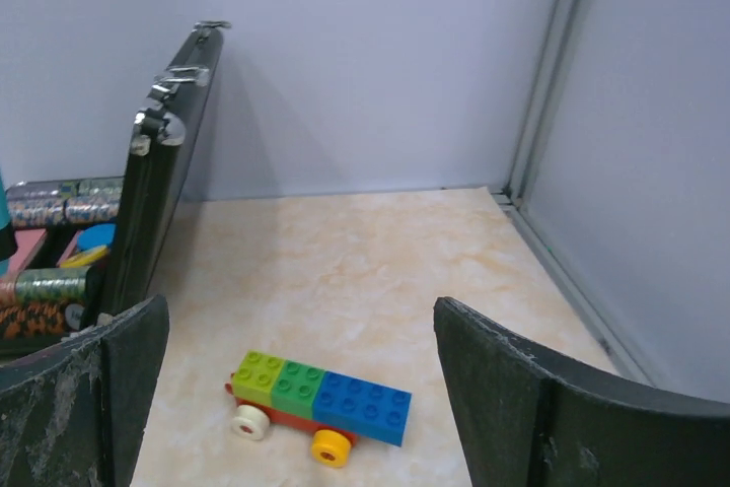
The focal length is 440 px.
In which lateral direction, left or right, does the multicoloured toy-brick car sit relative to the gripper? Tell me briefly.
To reach the multicoloured toy-brick car, the hand has to go right.

